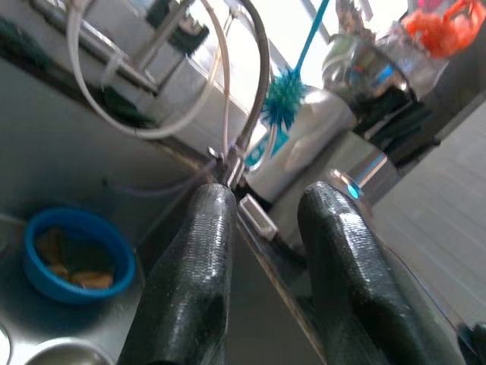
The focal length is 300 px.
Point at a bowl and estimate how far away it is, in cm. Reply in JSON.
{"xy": [78, 220], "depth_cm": 48.4}
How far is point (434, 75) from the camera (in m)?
0.497
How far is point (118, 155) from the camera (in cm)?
47.4
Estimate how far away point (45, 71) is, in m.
0.376
